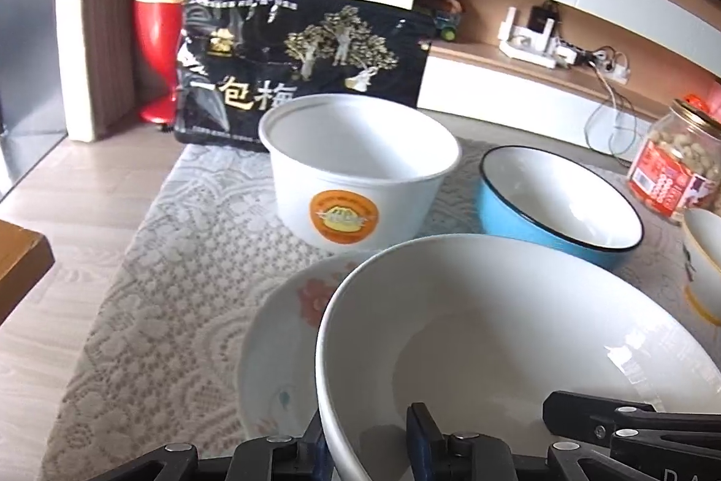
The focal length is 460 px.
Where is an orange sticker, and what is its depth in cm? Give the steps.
Pixel: (344, 216)
Endpoints: (310, 216), (378, 216)
Apparent size = 378 - 310 = 68 px
Actual size ≈ 4.7 cm
Distance from the camera = focal length · actual size / apparent size = 460 · 4.7 / 68 = 31.8 cm
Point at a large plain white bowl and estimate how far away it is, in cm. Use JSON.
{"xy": [471, 327], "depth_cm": 18.6}
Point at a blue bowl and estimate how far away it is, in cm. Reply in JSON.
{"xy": [536, 194], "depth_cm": 38.0}
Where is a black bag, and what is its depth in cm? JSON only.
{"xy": [252, 51], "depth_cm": 36.1}
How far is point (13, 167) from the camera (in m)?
1.074
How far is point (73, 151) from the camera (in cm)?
115.5
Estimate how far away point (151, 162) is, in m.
1.148
